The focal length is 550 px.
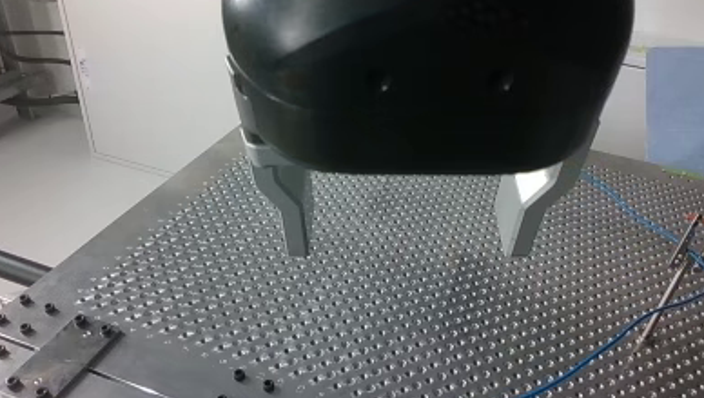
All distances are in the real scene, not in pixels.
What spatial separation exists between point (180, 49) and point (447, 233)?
1.268m

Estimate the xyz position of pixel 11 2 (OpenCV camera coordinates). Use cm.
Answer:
(-122.9, -70.8, 204.6)

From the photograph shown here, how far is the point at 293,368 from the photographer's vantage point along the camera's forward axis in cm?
52.5

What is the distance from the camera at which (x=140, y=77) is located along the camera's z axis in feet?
5.948

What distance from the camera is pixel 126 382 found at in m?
0.498

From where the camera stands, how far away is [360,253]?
679 millimetres

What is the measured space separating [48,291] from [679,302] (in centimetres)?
69.1

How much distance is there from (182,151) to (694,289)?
162.1 cm

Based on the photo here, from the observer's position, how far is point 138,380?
500 mm

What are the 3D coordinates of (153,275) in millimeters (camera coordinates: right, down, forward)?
(-220, 85, 618)

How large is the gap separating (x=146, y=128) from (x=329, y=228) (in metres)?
1.402

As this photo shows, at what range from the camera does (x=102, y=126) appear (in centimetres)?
198.5

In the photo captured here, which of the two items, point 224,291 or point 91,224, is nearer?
point 224,291

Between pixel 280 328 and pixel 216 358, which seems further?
pixel 280 328

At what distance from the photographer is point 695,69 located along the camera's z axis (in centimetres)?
118.6

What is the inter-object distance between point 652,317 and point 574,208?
0.819 feet

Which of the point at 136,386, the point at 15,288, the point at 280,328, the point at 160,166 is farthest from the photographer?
the point at 160,166

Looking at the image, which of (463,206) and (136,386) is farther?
(463,206)

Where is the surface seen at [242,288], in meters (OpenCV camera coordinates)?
(-0.121, 0.098, 0.611)

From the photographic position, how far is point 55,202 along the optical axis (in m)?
1.853

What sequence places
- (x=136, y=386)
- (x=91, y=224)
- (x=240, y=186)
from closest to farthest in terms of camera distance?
(x=136, y=386) → (x=240, y=186) → (x=91, y=224)

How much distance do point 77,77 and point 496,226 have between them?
167.5 centimetres

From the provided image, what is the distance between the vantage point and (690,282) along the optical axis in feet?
2.237
